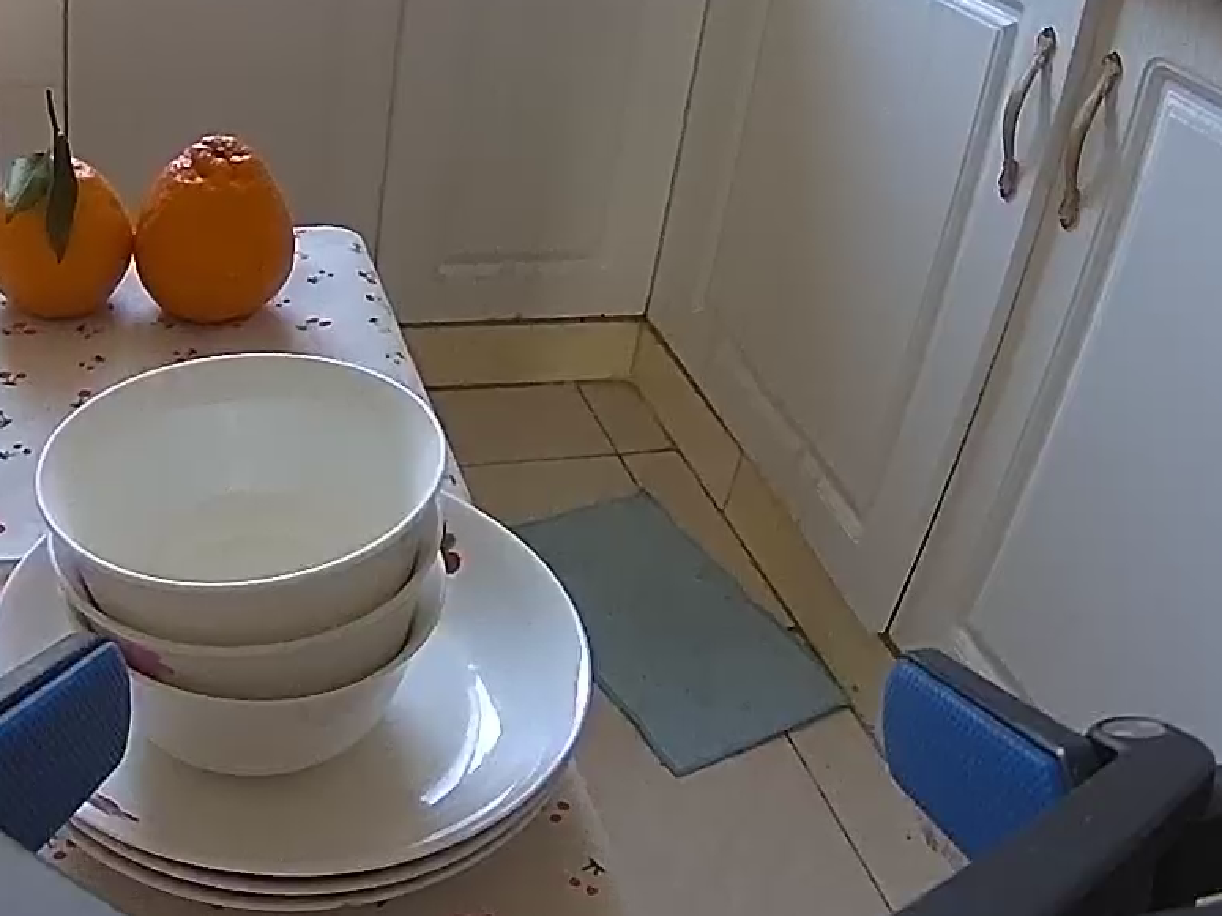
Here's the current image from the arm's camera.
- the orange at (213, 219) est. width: 8.2 cm.
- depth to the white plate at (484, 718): 35.9 cm.
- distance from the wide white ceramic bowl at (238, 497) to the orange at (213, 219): 25.2 cm.
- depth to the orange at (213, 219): 54.8 cm.
